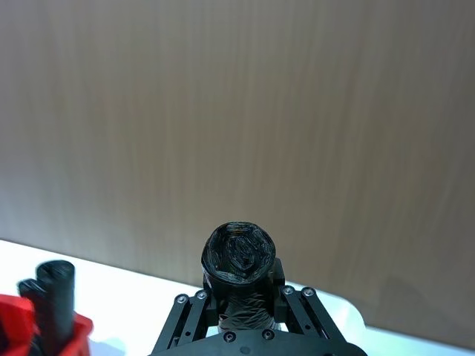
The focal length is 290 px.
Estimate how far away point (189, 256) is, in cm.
51.2
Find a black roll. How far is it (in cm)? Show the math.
Position in the image: (238, 257)
Endpoints: (205, 276), (272, 276)
Size in the image = 272 − 205 = 67 px
Real size ≈ 3.1 cm
Depth = focal length × real size / size in the image = 290 × 3.1 / 67 = 13.4 cm
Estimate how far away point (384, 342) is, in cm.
46.4
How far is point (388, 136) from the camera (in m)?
0.360
